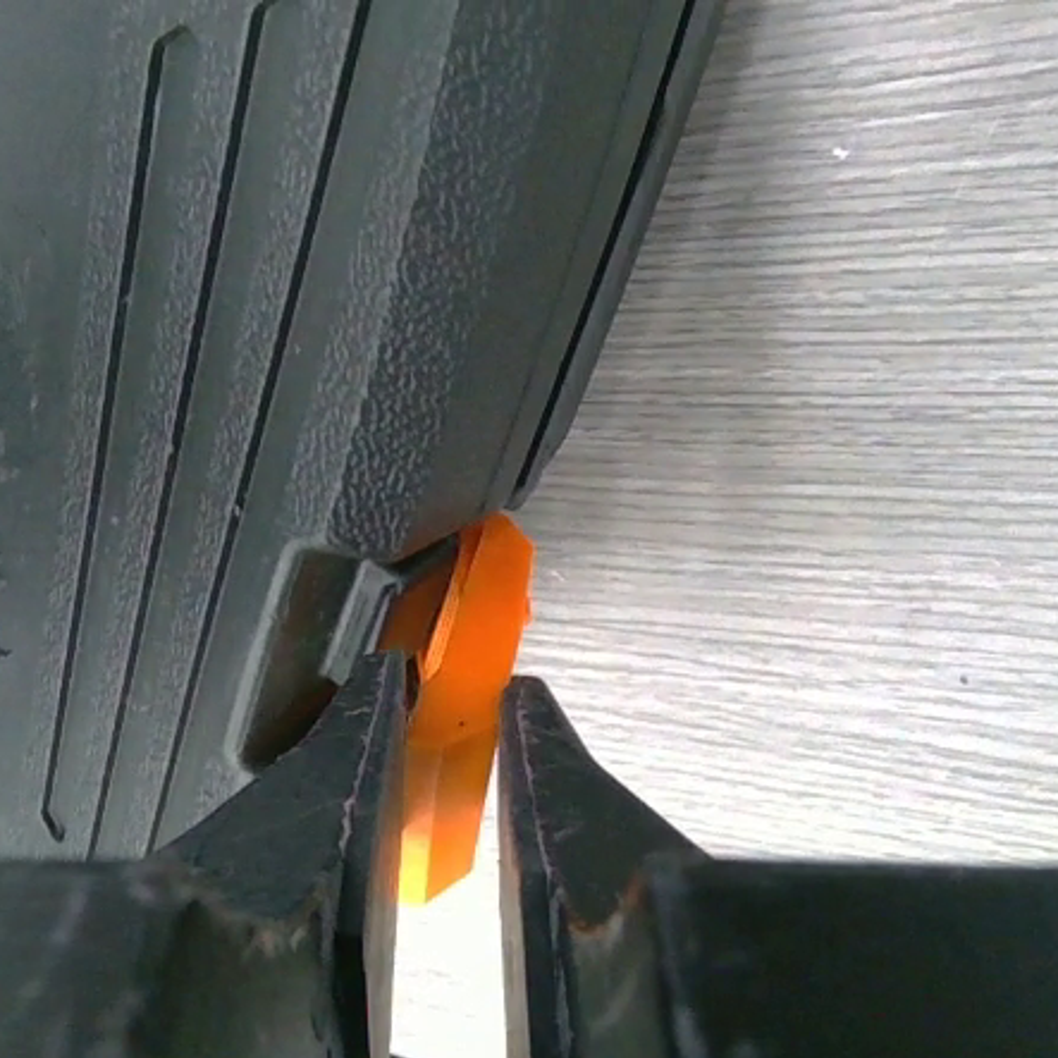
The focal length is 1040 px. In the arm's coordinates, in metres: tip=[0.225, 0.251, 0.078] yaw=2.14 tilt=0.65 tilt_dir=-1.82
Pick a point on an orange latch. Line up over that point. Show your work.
Orange latch: at (469, 646)
Where the gripper would land: (603, 547)
Gap right in the image ≈ 0.003 m
Gap up in the image ≈ 0.008 m, ignoring height (the point only appears below the landing spot because of the viewpoint)
Image right, in the arm's axes = (cos(yaw), sin(yaw)) = (cos(2.14), sin(2.14)) = (-0.539, 0.842)
Image up, in the arm's axes = (-sin(yaw), cos(yaw)) = (-0.842, -0.539)
Move = gap right × image right + gap up × image up = 0.003 × (-0.539, 0.842) + 0.008 × (-0.842, -0.539) = (-0.008, -0.002) m
Goal = tip + move = (0.225, 0.251) + (-0.008, -0.002) = (0.217, 0.249) m
Distance to move = √((-0.008)² + (-0.002)²) = 0.008 m
Lined up already (within 0.02 m)? 0.008 < 0.02, so yes
